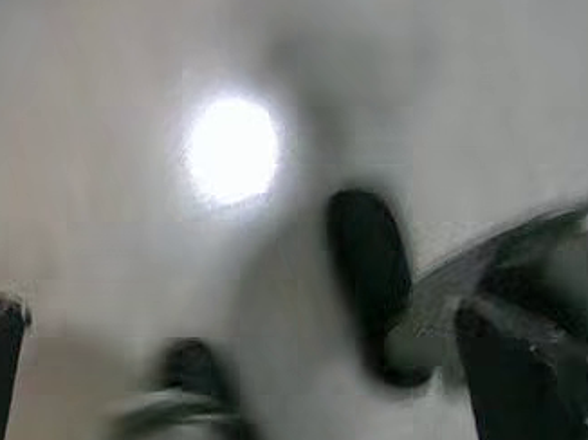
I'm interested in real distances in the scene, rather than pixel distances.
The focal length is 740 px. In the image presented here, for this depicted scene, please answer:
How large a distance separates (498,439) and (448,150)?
63.3cm

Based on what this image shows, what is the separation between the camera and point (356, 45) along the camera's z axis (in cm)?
68.7

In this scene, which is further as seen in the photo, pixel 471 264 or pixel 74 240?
pixel 74 240

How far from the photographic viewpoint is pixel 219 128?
0.654 metres

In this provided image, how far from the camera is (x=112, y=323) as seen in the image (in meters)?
0.631

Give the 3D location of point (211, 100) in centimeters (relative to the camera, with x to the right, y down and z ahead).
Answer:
(-7.4, -10.8, 65.1)

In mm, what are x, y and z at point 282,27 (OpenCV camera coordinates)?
(-11, -175, 666)

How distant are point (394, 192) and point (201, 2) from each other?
0.816 ft

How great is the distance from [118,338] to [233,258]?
12.4 cm

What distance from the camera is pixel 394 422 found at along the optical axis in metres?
0.704

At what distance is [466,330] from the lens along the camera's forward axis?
4.57 inches

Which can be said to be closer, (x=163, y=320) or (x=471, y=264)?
(x=471, y=264)

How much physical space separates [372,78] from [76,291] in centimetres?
33.2

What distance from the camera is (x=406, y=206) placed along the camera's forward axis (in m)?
0.707

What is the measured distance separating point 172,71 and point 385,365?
331 mm

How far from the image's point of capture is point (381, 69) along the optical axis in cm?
69.5

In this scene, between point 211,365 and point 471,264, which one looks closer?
point 471,264

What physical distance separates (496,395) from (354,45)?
0.613m

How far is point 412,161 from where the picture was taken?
0.707m

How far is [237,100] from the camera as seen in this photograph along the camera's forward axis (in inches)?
25.89

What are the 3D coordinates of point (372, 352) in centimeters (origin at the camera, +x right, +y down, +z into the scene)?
(6.9, 12.1, 69.3)
